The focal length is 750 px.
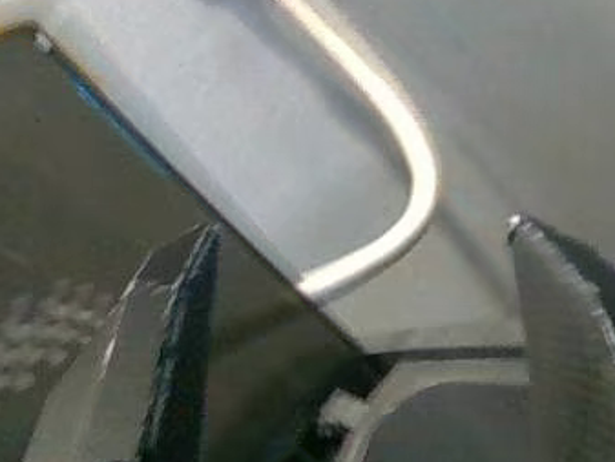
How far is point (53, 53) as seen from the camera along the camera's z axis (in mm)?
395

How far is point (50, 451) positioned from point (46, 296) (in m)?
0.310

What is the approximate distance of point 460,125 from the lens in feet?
2.366

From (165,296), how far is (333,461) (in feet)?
1.097

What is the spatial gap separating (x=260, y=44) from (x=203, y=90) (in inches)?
2.94

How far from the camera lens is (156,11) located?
2.071 ft

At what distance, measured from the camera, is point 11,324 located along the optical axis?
355 millimetres

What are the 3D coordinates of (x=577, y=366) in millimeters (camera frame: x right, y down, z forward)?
(31, 16, 90)

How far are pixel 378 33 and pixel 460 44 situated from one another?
84 millimetres

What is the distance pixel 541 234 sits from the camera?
0.357 feet

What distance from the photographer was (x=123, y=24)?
614 mm

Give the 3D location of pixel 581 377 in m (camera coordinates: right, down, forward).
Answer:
(0.031, 0.017, 0.089)

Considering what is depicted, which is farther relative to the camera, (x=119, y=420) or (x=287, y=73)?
(x=287, y=73)

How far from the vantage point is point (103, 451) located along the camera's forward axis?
7.2cm

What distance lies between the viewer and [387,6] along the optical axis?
0.672 m

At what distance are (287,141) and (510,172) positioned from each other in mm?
220

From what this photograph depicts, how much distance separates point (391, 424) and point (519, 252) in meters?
0.298

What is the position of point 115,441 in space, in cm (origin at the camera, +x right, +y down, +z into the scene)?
(-1.8, 2.0, 7.2)

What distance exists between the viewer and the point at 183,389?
0.084m
